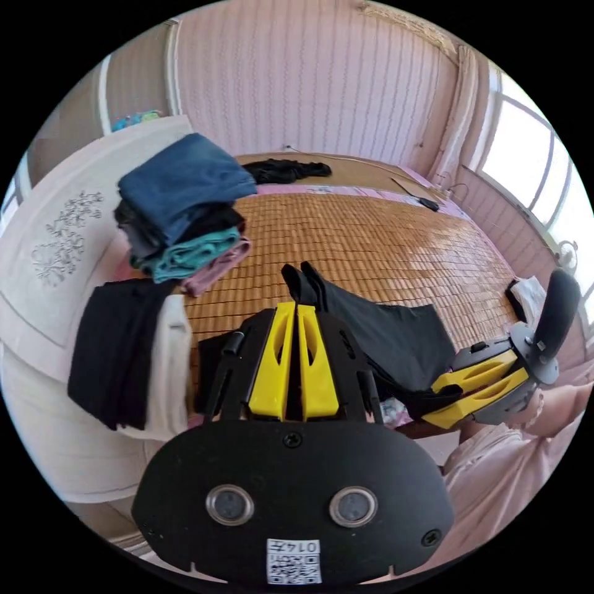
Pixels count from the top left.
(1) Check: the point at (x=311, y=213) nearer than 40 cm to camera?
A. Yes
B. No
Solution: B
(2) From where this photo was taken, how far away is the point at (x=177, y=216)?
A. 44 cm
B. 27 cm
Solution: B
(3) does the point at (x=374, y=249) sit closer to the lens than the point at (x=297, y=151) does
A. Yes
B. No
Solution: A
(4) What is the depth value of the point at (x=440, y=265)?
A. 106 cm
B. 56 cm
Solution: B
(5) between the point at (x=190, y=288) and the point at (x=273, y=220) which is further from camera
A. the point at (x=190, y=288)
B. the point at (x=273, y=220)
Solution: B
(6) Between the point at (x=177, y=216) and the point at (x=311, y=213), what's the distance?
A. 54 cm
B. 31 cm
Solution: A
